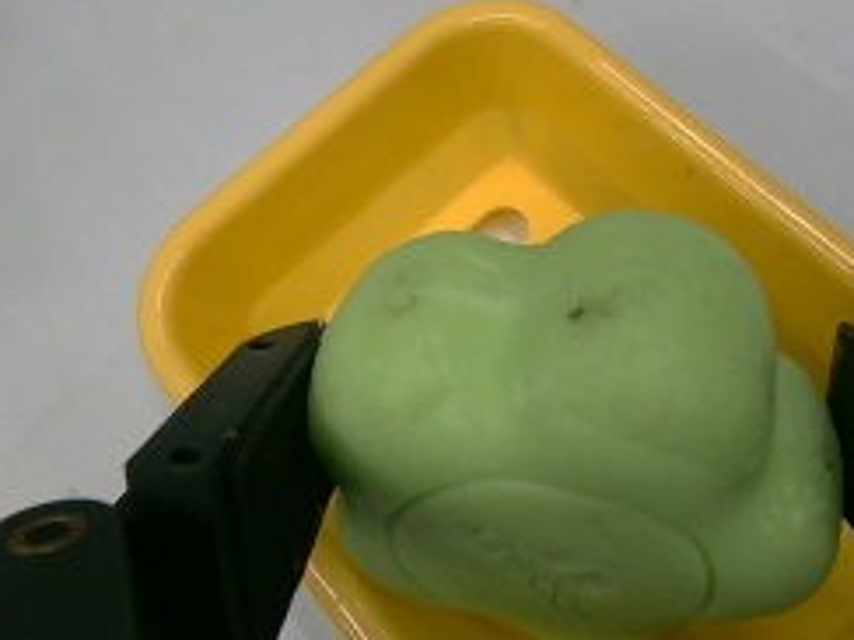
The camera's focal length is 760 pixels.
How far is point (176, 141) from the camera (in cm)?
18.3
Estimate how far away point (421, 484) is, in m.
0.074
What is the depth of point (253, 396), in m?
0.078
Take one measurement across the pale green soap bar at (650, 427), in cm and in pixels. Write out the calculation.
Actual size ≈ 5.5 cm
Edge pixels: (330, 465), (824, 407)
Size in pixels = √((824 - 330)² + (465 - 407)²) = 497 px
